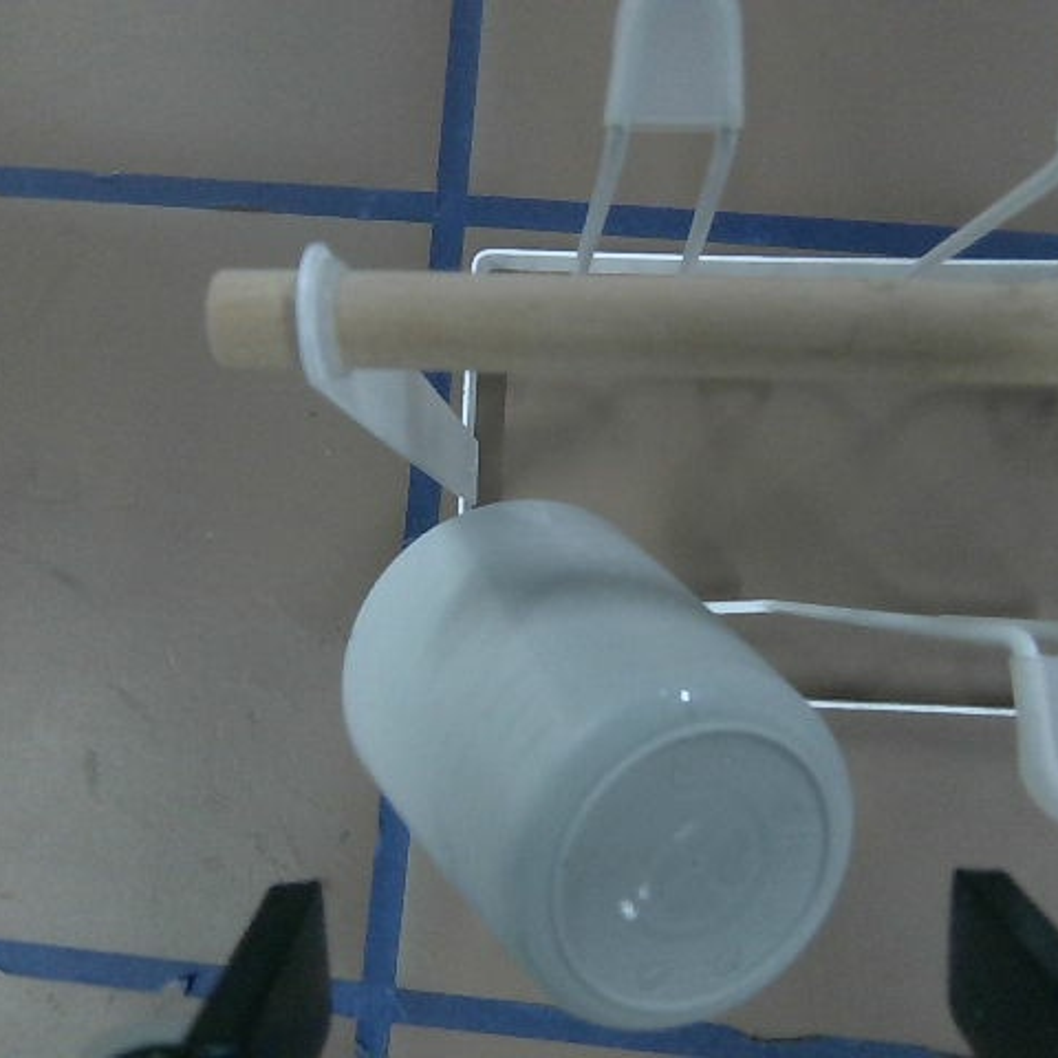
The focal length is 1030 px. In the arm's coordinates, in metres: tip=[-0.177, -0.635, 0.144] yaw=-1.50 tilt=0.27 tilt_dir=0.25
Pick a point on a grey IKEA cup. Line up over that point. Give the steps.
Grey IKEA cup: at (596, 774)
Going straight down, the gripper lands at: (630, 893)
Gap right in the image ~ -0.005 m
Gap up in the image ~ 0.019 m
Image right, in the arm's axes = (cos(yaw), sin(yaw)) = (cos(-1.50), sin(-1.50)) = (0.071, -0.997)
Image up, in the arm's axes = (-sin(yaw), cos(yaw)) = (0.997, 0.071)
Move = gap right * image right + gap up * image up = -0.005 * (0.071, -0.997) + 0.019 * (0.997, 0.071) = (0.019, 0.006) m
Goal = tip + move = (-0.177, -0.635) + (0.019, 0.006) = (-0.158, -0.629) m
Length of the move = sqrt(0.019**2 + 0.006**2) = 0.01992 m
Lined up before moving (within 0.02 m)? 0.01992 < 0.02, so yes
